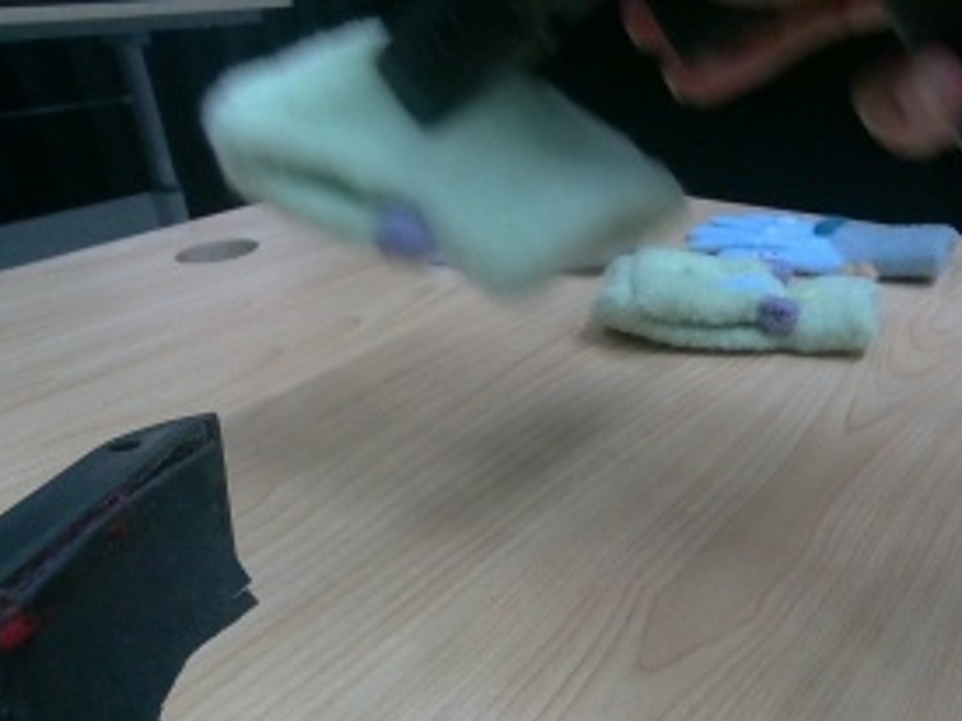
Q: If the arm must grab whichever item is horizontally nearer the right edge of the image, which does it take, the purple bobble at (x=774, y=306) or the mitten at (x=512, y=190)?
A: the purple bobble
Q: After a horizontal flip of the image, would the purple bobble sit on the left side of the mitten?
A: yes
Q: If both were identical tools, which would look smaller to this wrist camera, the mitten or the purple bobble?
A: the purple bobble
Q: If a cord tied at the lens exactly reached the purple bobble, would it be too short for the mitten?
A: no
